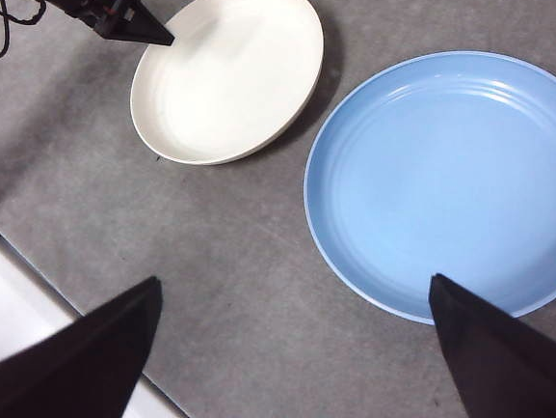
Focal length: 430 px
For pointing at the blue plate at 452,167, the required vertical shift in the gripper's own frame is down.
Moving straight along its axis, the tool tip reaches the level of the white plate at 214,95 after 32.7 cm.
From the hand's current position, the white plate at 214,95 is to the left.
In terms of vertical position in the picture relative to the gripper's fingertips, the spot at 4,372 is further down.
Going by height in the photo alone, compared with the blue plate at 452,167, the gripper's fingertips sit lower.
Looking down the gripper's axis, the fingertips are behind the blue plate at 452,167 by 19.9 cm.
